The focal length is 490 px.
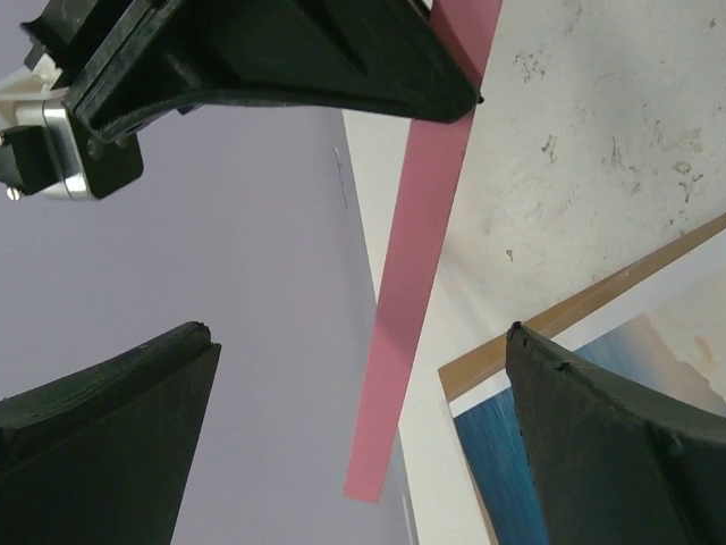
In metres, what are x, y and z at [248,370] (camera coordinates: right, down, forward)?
(-0.144, 0.125, 0.626)

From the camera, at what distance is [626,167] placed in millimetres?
315

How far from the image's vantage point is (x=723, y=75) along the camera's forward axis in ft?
0.846

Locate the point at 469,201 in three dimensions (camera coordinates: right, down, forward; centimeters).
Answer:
(10.2, -6.8, 46.9)

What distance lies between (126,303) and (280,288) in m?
0.188

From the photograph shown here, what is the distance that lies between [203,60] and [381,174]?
48.5 centimetres

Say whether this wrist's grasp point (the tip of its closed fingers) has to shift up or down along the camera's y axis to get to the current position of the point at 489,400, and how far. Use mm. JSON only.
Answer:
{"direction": "down", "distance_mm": 102}

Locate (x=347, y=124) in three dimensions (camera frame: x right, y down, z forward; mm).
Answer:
(-21, -212, 707)

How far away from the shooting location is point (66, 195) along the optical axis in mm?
196

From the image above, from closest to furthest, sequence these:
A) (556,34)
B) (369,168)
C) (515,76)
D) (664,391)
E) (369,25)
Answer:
1. (369,25)
2. (664,391)
3. (556,34)
4. (515,76)
5. (369,168)

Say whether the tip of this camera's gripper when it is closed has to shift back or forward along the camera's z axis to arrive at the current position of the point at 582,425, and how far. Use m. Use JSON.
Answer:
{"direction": "back", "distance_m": 0.058}

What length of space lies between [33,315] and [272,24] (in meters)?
0.530

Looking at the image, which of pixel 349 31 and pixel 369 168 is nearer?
pixel 349 31

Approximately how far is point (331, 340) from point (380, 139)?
0.276 metres

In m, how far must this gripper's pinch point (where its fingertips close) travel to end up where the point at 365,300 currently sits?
0.564

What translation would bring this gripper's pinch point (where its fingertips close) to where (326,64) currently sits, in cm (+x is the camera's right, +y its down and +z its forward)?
(-0.9, -8.2, 0.1)

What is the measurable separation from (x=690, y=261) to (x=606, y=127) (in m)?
0.105

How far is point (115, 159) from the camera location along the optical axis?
21.1 cm

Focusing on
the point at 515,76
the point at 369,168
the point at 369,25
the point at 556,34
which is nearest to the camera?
the point at 369,25

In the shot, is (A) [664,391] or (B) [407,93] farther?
(A) [664,391]

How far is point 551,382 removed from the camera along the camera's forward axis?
0.351ft

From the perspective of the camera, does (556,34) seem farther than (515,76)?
No

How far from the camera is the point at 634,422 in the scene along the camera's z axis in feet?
0.244

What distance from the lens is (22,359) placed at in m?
0.528

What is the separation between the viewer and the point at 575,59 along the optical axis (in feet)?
1.125

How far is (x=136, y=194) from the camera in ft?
2.001

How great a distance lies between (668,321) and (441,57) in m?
0.241
